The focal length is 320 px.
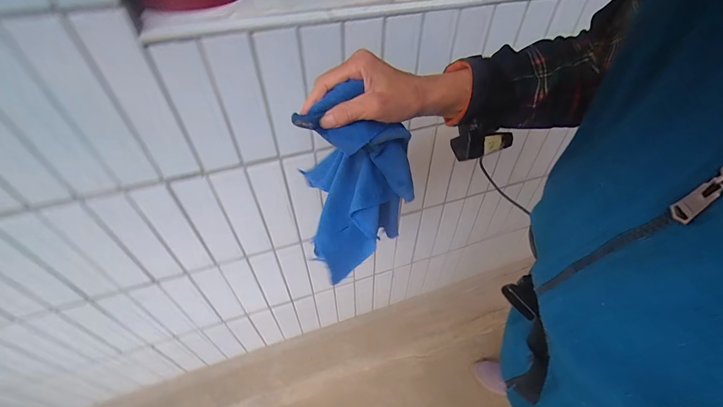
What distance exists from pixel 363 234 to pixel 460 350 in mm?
1001

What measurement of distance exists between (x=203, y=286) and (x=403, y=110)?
0.639 meters

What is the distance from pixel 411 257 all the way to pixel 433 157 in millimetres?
376

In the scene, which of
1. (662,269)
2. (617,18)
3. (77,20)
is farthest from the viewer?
(77,20)

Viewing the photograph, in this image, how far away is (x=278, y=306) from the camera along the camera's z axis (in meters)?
0.886

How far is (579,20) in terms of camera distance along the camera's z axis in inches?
22.06

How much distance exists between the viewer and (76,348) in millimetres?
724

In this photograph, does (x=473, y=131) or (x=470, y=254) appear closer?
(x=473, y=131)

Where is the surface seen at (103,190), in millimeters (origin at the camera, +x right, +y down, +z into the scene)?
(-397, -21, 491)

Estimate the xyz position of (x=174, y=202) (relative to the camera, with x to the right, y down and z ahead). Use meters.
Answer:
(-0.322, -0.001, 0.550)

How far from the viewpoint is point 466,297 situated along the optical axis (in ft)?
4.180

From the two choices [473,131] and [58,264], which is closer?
[473,131]

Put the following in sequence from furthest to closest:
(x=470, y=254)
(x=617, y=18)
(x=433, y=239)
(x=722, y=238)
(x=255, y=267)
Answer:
(x=470, y=254)
(x=433, y=239)
(x=255, y=267)
(x=617, y=18)
(x=722, y=238)

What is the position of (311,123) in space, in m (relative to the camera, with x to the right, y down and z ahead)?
(-0.051, -0.081, 0.323)

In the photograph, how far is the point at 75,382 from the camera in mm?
817

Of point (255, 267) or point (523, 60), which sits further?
point (255, 267)

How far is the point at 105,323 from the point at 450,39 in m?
0.900

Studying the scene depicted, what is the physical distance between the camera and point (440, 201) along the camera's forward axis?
810 mm

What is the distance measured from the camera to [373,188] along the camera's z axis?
37.3 centimetres

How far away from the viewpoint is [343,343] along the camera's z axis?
115.8cm

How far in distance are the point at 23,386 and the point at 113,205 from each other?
654 millimetres

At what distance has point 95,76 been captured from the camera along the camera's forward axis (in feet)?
1.254

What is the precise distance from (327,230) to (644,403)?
0.939 feet
